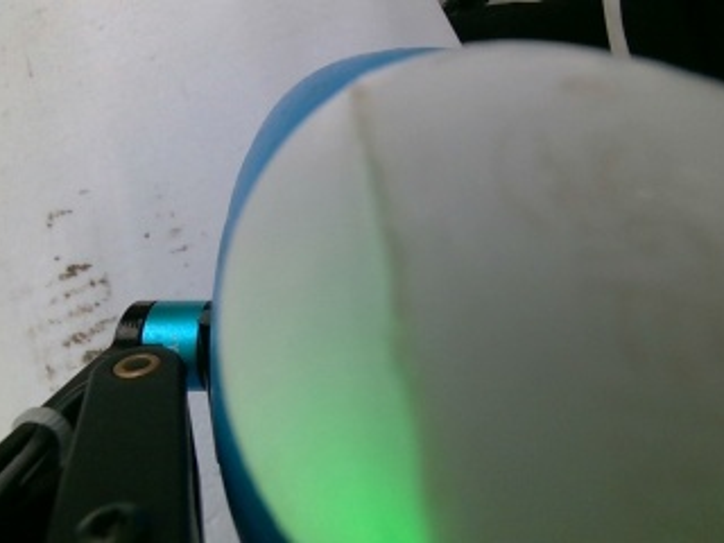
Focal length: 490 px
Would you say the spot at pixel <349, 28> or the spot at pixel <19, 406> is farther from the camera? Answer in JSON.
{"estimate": "spot at pixel <349, 28>"}
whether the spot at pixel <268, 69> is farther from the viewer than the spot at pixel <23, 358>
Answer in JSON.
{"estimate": true}
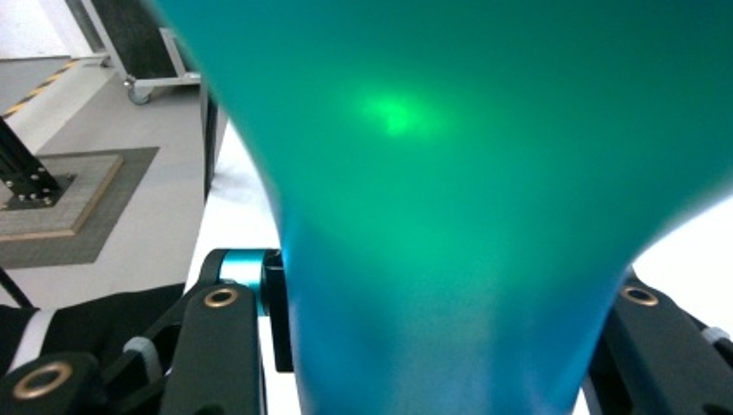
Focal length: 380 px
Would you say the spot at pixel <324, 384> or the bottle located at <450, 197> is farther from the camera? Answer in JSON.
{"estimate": "spot at pixel <324, 384>"}
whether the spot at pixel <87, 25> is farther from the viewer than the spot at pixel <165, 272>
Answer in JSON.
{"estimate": true}
